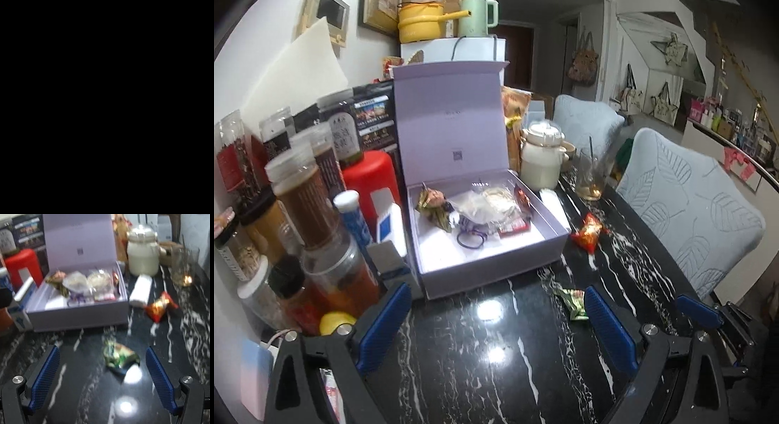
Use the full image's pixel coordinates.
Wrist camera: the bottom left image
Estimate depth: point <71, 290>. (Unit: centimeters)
Estimated at 41.0 cm.
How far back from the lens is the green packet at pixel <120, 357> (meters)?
Close to 0.248 m.
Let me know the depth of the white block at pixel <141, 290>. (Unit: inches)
Somewhere near 15.5 in.
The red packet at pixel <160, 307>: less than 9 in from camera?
no
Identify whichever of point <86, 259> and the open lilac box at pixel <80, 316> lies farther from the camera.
The farther one is point <86, 259>.
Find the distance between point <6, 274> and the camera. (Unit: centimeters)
The camera is 32.5 cm from point <6, 274>.
